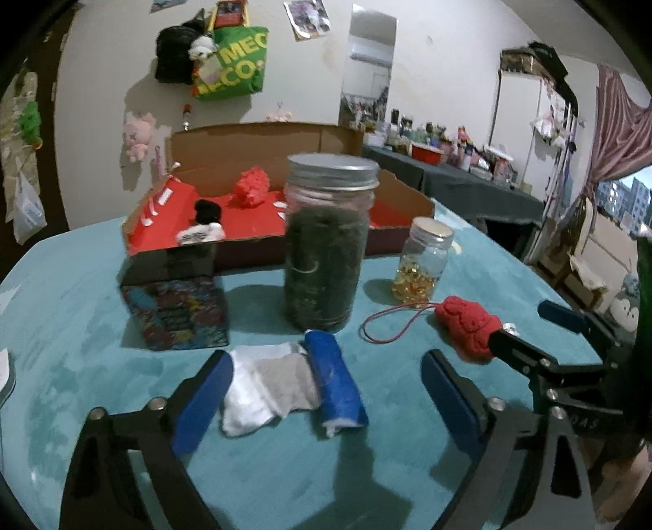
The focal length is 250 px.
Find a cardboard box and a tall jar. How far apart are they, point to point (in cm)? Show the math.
Cardboard box: at (214, 155), depth ≈ 36.9 cm
Tall jar: at (329, 190), depth ≈ 12.5 cm
Difference in the image plane ≈ 26.8 cm
Depth difference = 36.9 - 12.5 = 24.4 cm
Straight-line distance = sqrt(difference in the image plane^2 + depth difference^2) = sqrt(26.8^2 + 24.4^2) = 36.2 cm
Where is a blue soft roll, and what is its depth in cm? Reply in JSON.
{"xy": [342, 409], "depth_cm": 12.4}
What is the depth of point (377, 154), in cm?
103.5
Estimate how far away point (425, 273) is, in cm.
20.7
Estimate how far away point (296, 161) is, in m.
0.127
